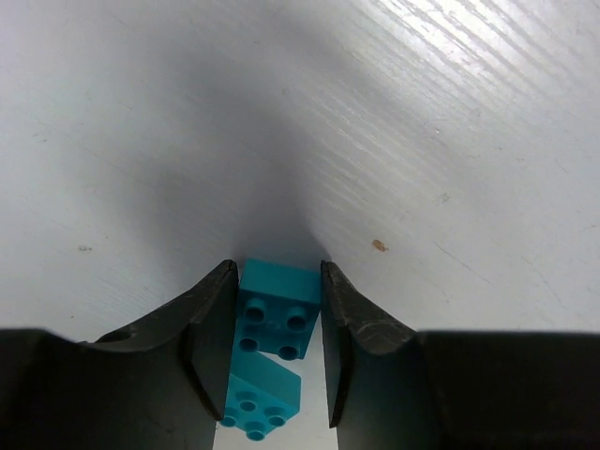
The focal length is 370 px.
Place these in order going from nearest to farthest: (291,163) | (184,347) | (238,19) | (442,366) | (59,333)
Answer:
(442,366) < (184,347) < (238,19) < (291,163) < (59,333)

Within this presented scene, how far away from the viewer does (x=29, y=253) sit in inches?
6.12

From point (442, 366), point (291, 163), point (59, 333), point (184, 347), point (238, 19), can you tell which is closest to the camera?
point (442, 366)

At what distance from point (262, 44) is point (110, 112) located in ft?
0.186

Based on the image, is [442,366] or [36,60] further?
[36,60]

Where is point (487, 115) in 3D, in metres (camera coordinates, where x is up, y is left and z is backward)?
(0.036, -0.062, -0.117)

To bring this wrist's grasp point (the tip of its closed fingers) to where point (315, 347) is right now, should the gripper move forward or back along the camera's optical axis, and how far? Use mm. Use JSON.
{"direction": "forward", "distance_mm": 25}

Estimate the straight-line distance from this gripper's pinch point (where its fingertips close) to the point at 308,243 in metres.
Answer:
0.017

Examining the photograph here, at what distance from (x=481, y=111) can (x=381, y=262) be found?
0.065 m

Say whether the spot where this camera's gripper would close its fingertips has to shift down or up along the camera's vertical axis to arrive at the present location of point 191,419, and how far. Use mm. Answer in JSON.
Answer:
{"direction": "down", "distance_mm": 26}

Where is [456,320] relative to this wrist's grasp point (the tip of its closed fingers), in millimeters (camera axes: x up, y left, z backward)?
(-23, -77, -11)

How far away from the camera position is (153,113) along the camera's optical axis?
4.83 inches

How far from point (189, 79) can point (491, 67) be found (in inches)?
3.67

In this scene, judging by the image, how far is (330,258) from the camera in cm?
14.8

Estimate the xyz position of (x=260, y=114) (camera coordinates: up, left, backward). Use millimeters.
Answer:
(37, 11, -121)

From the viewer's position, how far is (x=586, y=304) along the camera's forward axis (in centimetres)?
15.2

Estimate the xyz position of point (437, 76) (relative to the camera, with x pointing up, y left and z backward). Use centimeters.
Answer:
(4.7, -4.4, -11.2)

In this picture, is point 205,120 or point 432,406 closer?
point 432,406

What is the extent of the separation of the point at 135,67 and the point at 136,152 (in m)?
0.029

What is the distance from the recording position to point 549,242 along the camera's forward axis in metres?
0.138

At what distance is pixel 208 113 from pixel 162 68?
0.76 inches

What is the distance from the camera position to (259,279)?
13.9 centimetres

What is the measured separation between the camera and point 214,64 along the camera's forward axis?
4.48 inches

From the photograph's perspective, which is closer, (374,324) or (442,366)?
(442,366)

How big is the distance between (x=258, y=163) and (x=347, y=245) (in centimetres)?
4.7

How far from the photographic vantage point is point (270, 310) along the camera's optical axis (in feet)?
0.453

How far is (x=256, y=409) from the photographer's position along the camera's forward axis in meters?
0.168
